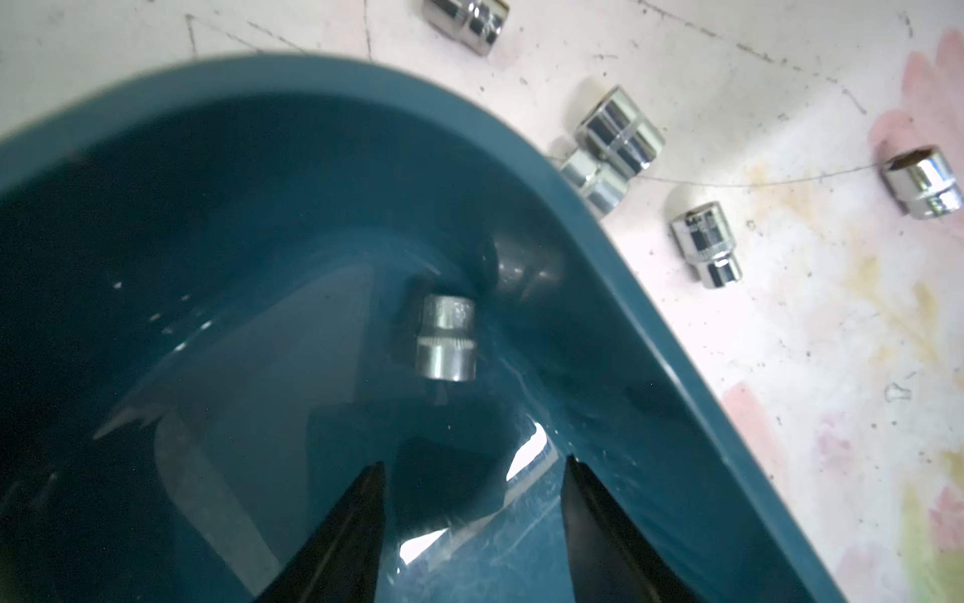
If the dull grey socket at (443, 344) were pushed toward the right edge of the photo, would it get horizontally farther from the small chrome socket at (701, 229)?
no
Should a person facing the camera turn right to look at the small chrome socket at (701, 229)?
no
